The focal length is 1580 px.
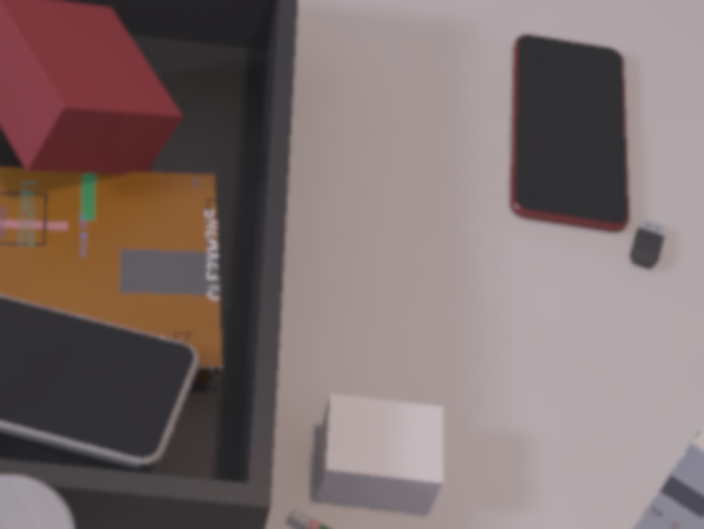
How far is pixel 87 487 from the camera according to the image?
0.741 meters

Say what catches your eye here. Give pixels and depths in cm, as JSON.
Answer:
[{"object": "phone", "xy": [36, 373], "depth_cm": 80.8}, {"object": "book", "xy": [47, 250], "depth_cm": 87.4}]

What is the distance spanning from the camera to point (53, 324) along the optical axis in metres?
0.828

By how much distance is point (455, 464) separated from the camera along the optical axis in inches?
34.21

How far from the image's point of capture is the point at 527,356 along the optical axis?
3.017 feet

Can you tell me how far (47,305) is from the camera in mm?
853
